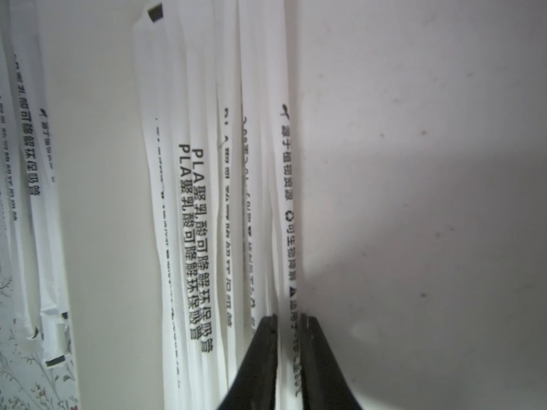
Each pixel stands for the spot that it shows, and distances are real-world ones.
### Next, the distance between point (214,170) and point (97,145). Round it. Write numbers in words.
Five centimetres.

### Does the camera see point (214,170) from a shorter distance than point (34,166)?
Yes.

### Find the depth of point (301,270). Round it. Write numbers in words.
Ten centimetres.

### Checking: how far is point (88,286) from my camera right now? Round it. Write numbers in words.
Eleven centimetres.

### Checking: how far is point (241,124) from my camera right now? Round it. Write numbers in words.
Ten centimetres.

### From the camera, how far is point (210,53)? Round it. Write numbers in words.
Ten centimetres.

